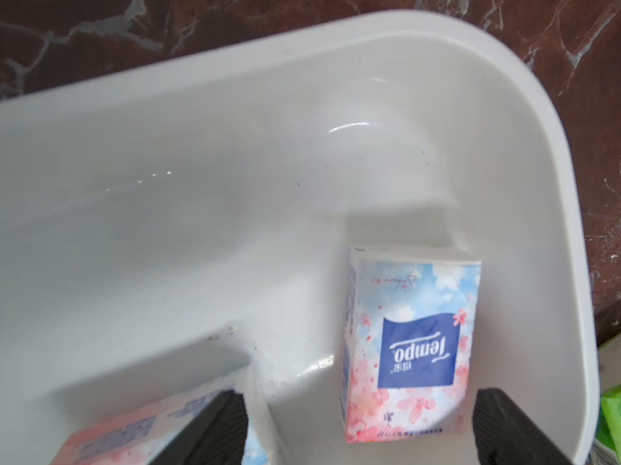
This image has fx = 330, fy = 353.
What's the distance from the claw tips to the pink packet near (112, 457)?
approx. 3.7 inches
left or right to line up w/ the white storage box near (550, 185)?
right
What is the projected distance from the fingertips to the white storage box near (550, 185) along the approach direction?
approx. 1.1 inches
